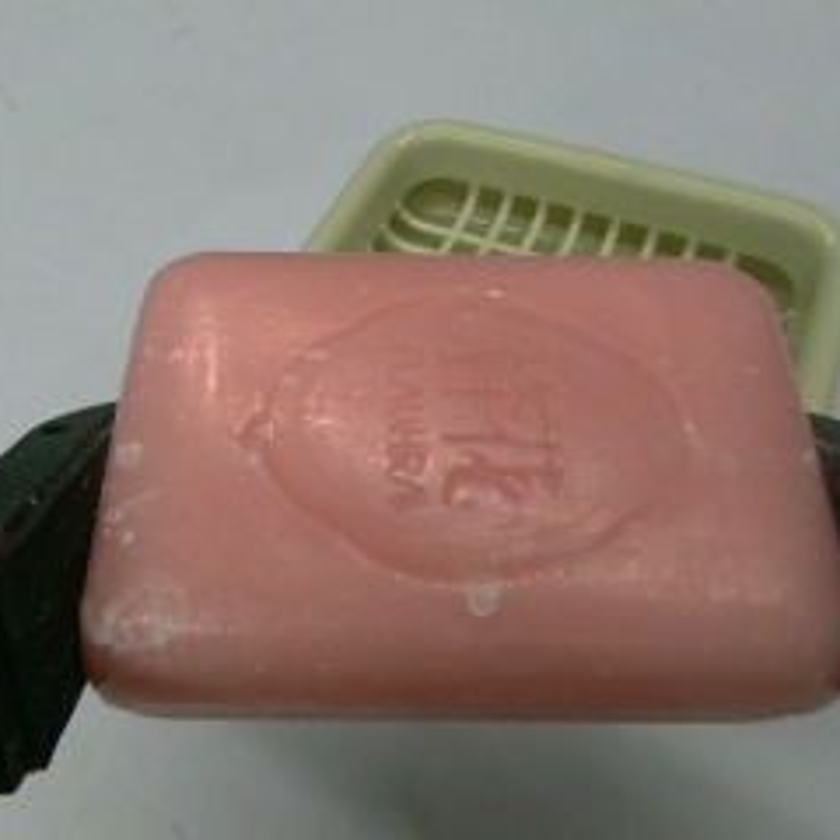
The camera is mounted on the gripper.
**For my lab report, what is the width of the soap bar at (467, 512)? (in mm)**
48

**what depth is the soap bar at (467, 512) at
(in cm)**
7

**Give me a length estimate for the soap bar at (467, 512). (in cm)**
7

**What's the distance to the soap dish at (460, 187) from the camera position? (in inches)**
8

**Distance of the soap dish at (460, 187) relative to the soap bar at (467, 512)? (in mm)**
157

